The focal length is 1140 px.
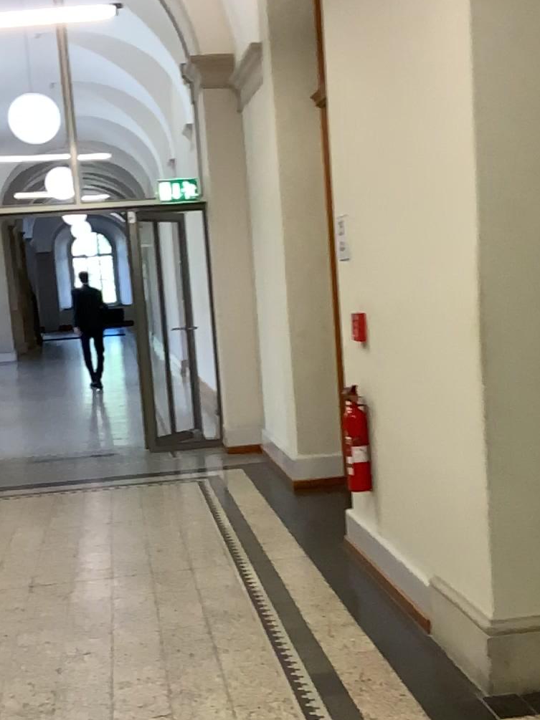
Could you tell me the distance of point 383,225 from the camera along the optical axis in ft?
16.0

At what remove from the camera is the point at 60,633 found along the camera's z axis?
15.5 ft

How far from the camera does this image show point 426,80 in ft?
13.0

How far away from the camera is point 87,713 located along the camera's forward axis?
3804 millimetres

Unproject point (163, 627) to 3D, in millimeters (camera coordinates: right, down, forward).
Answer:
(-447, 1118, 4698)

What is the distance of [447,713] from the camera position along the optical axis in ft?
11.7

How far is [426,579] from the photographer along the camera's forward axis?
14.5ft

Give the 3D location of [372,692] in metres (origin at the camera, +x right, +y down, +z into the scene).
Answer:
(0.35, 1.13, 3.79)

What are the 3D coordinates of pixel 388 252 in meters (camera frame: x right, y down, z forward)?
(0.50, -0.45, 4.83)

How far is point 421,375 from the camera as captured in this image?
14.5ft

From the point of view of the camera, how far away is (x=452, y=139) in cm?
372

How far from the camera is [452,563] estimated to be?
4.10 meters
